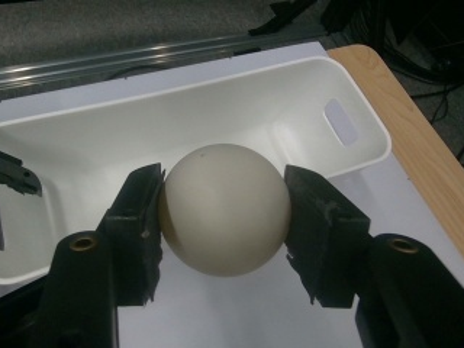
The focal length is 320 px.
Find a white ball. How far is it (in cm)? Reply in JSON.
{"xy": [224, 197], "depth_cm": 8.4}
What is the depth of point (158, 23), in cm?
129.1
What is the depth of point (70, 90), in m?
0.33
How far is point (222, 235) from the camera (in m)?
0.08
